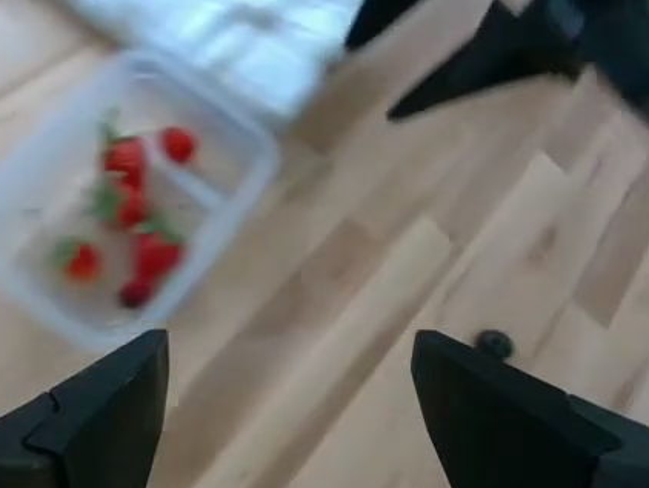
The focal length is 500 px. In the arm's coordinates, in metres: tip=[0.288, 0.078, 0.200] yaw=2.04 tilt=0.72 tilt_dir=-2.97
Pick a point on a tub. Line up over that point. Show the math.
Tub: at (34, 208)
Going straight down, the gripper lands at: (186, 412)
Error right in the picture ≈ -0.104 m
Error up in the picture ≈ 0.123 m
Picture right, in the arm's axes = (cos(yaw), sin(yaw)) = (cos(2.04), sin(2.04)) = (-0.452, 0.892)
Picture up, in the arm's axes = (-sin(yaw), cos(yaw)) = (-0.892, -0.452)
Move = error right · picture right + error up · picture up = -0.104 · (-0.452, 0.892) + 0.123 · (-0.892, -0.452) = (-0.063, -0.148) m
New position = tip + move = (0.288, 0.078) + (-0.063, -0.148) = (0.225, -0.070) m
Distance to move = √((-0.063)² + (-0.148)²) = 0.161 m
Lined up before the move (within 0.02 m)? 0.161 ≥ 0.02, so no
